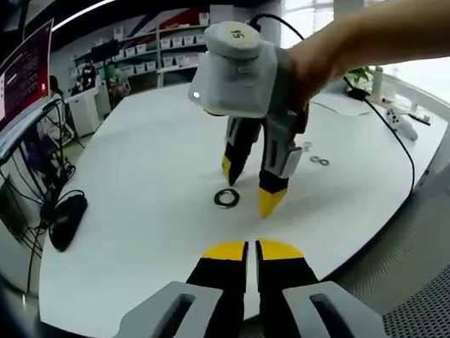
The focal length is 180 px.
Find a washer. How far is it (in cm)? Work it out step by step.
Location: (224, 192)
Edge pixels: (214, 198), (239, 198)
Span in the image = 239 - 214 = 25 px
Actual span ≈ 3.5 cm
Distance = focal length * actual span / span in the image = 180 * 3.5 / 25 = 25.2 cm
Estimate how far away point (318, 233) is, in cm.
20.0
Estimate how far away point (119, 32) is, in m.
3.068
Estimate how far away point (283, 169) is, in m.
0.177
